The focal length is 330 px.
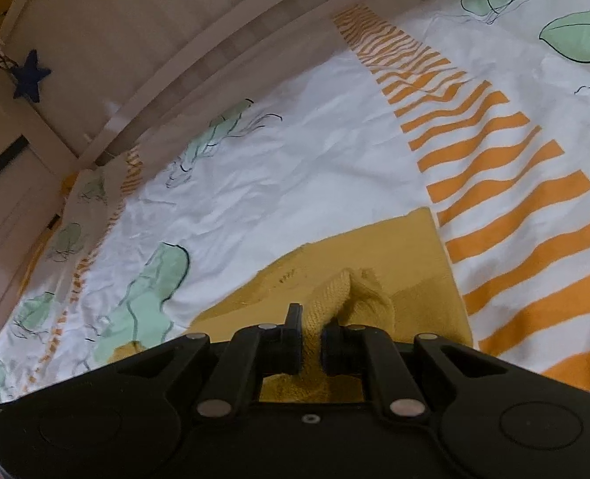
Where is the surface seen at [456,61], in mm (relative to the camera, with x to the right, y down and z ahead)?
(169, -189, 278)

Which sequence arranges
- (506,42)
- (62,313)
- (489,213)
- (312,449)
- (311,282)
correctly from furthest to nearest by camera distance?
(62,313) > (506,42) > (311,282) > (489,213) > (312,449)

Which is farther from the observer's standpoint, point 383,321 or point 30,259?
point 30,259

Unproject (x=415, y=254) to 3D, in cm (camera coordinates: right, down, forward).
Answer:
(6.4, 0.8, 16.7)

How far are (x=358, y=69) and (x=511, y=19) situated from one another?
0.22 m

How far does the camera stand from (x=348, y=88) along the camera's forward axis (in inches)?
14.52

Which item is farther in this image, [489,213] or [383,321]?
[489,213]

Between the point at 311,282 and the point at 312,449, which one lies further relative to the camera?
the point at 311,282

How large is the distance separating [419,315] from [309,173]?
7.40 inches

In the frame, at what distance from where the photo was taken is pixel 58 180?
1.08 metres

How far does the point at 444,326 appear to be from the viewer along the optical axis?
13.2 centimetres

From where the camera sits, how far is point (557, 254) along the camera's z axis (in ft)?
0.37

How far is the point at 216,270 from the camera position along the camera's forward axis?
288 mm

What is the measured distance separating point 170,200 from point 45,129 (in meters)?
1.05

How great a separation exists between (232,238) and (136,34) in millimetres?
970

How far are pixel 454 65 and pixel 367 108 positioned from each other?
108 mm

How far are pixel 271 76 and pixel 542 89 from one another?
0.64 metres

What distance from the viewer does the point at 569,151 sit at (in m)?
0.13

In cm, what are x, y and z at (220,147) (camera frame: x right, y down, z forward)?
(-13.2, -16.2, 55.1)

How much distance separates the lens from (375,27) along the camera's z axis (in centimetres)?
50.5

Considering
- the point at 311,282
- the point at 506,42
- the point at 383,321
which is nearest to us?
the point at 383,321

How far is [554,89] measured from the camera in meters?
0.17

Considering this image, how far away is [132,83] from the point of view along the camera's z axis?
3.128 feet
